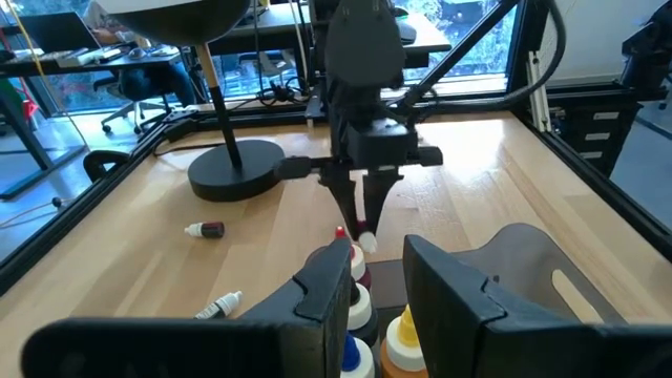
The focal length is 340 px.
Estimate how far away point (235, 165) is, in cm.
54.2
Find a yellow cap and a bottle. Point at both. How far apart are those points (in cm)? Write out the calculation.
Yellow cap: at (406, 335), depth ≈ 20.2 cm
Bottle: at (402, 361), depth ≈ 19.7 cm
Gap in the image plane ≈ 1.4 cm
Depth gap = 20.2 - 19.7 = 0.5 cm
Straight-line distance = √(gap in the image plane² + depth gap²) = √(1.4² + 0.5²) = 1.5 cm
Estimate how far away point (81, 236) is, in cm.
46.6
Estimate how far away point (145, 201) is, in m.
0.527
